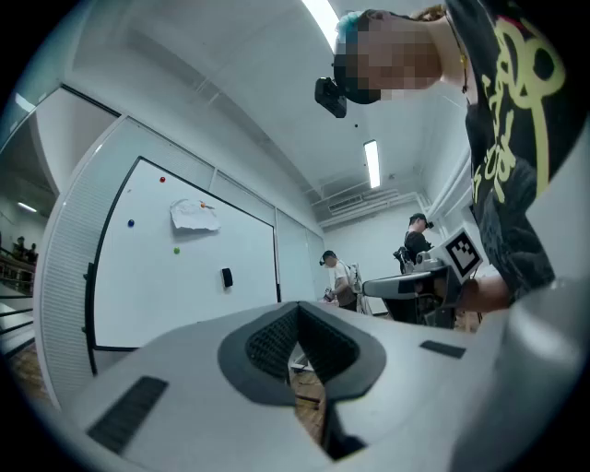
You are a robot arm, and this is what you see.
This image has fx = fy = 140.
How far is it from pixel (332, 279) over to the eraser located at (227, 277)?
Around 3483 millimetres
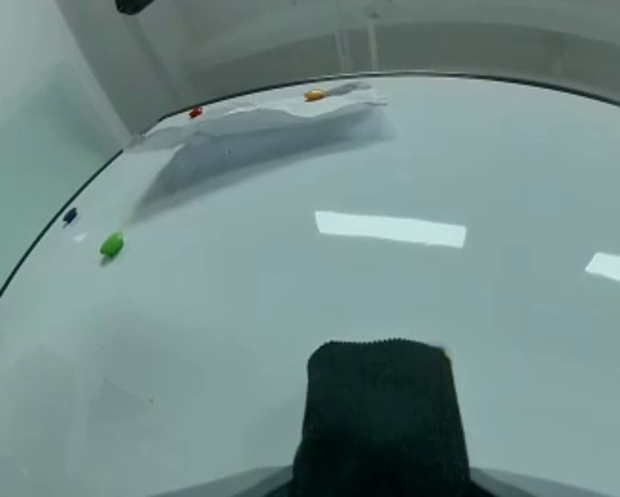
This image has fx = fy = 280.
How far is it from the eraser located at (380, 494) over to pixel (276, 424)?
Around 63 millimetres
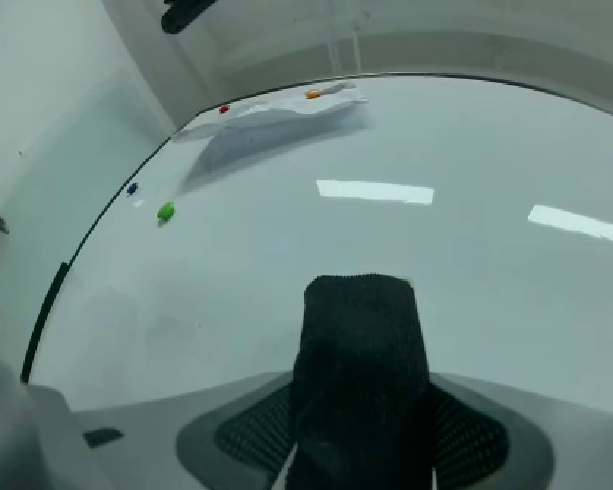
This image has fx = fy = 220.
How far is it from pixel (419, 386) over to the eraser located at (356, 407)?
Around 29 millimetres
